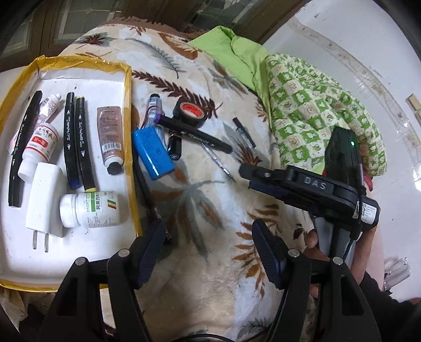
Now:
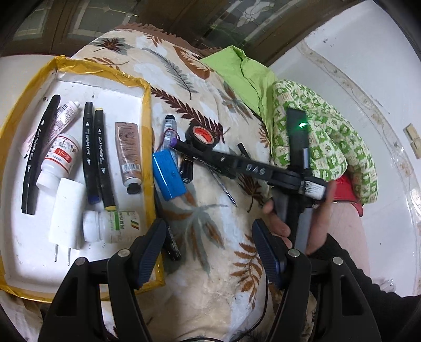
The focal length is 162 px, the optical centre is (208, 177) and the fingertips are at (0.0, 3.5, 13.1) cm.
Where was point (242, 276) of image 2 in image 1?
[246, 259]
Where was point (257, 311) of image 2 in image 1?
[268, 298]
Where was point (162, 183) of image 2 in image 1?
[146, 161]
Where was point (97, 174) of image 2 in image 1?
[77, 158]
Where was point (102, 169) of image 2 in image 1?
[82, 152]
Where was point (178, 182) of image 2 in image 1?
[165, 159]
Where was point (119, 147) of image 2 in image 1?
[100, 130]
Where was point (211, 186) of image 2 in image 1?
[204, 162]
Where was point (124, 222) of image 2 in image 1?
[100, 203]
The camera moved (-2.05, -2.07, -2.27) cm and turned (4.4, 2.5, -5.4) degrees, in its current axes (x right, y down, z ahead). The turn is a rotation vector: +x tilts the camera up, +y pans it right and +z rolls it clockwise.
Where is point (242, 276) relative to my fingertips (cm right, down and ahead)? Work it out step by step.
In image 1: (246, 259)
Lens distortion: too large to triangulate
Depth by eye ≈ 21.9 cm
Right of the camera ≈ 5.3 cm
Down from the camera ≈ 15.6 cm
Offset = (right, down, depth) − fingertips = (5.3, 15.6, 21.9) − (0.0, 3.5, 13.1) = (5.3, 12.1, 8.8) cm
Between the fingers? no
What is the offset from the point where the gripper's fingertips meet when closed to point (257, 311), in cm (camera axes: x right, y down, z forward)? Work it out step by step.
In image 1: (268, 298)
Lens distortion: too large to triangulate
Depth by eye ≈ 20.0 cm
Right of the camera ≈ 8.4 cm
Down from the camera ≈ 23.0 cm
Offset = (right, down, depth) − fingertips = (8.4, 23.0, 20.0) − (0.0, 3.5, 13.1) = (8.4, 19.5, 6.9) cm
Between the fingers? no
